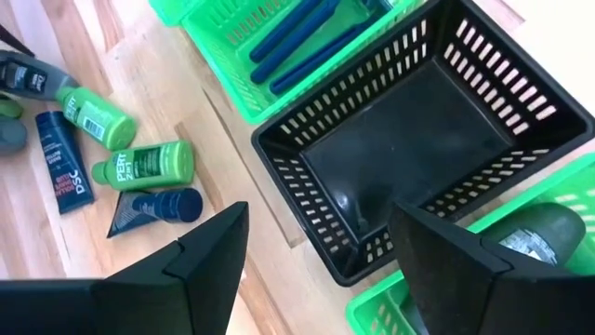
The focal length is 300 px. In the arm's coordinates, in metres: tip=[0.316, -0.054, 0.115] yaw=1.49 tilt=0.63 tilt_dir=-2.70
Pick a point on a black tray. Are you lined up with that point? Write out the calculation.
Black tray: at (408, 159)
Spot straight below the gripper: (366, 219)
Gap right in the image ≈ 0.031 m
Gap up in the image ≈ 0.043 m
Image right, in the arm's axes = (cos(yaw), sin(yaw)) = (cos(1.49), sin(1.49)) = (0.081, 0.997)
Image up, in the arm's axes = (-sin(yaw), cos(yaw)) = (-0.997, 0.081)
Move = gap right × image right + gap up × image up = 0.031 × (0.081, 0.997) + 0.043 × (-0.997, 0.081) = (-0.040, 0.034) m
Target = tip + move = (0.316, -0.054) + (-0.040, 0.034) = (0.276, -0.020) m
Length of the move = √((-0.040)² + 0.034²) = 0.052 m
Lined up (within 0.02 m)? 0.052 ≥ 0.02, so no
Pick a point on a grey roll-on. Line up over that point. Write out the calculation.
Grey roll-on: at (538, 232)
Spot straight below the gripper: (366, 219)
Gap right in the image ≈ 0.098 m
Gap up in the image ≈ -0.007 m
Image right, in the arm's axes = (cos(yaw), sin(yaw)) = (cos(1.49), sin(1.49)) = (0.081, 0.997)
Image up, in the arm's axes = (-sin(yaw), cos(yaw)) = (-0.997, 0.081)
Move = gap right × image right + gap up × image up = 0.098 × (0.081, 0.997) + (-0.007) × (-0.997, 0.081) = (0.015, 0.097) m
Target = tip + move = (0.316, -0.054) + (0.015, 0.097) = (0.331, 0.043) m
Length of the move = √(0.015² + 0.097²) = 0.098 m
Already lined up (within 0.02 m)? 0.098 ≥ 0.02, so no
